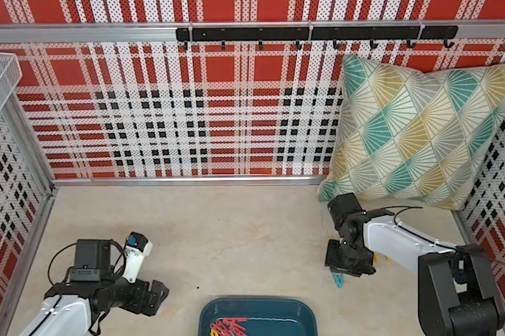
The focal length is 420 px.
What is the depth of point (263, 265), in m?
1.06
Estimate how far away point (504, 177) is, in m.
1.04
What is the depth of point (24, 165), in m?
1.17
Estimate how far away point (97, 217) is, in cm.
116.2
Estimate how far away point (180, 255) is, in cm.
108.3
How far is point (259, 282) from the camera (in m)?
1.04
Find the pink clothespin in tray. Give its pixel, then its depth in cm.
(229, 328), 93.6 cm
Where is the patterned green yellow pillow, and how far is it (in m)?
(409, 136), 0.964 m
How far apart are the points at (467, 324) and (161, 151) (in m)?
0.91
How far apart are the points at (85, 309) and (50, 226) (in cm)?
60.6
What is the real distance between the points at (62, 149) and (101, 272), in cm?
61.9
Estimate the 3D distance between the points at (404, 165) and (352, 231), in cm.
33.1
